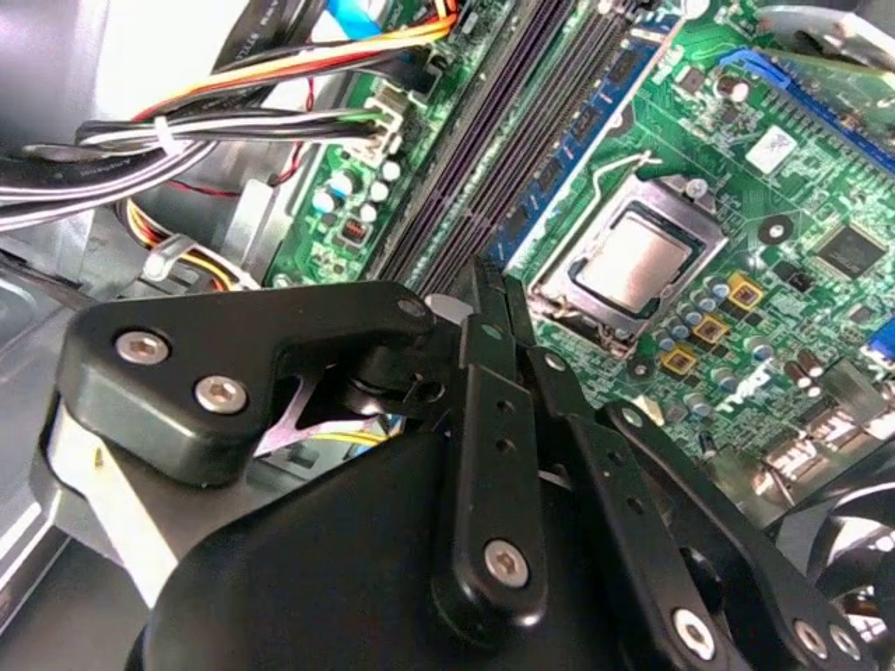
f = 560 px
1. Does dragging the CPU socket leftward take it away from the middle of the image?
No.
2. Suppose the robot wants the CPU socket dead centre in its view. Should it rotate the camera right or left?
Right.
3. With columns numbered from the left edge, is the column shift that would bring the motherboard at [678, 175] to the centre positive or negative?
Negative.
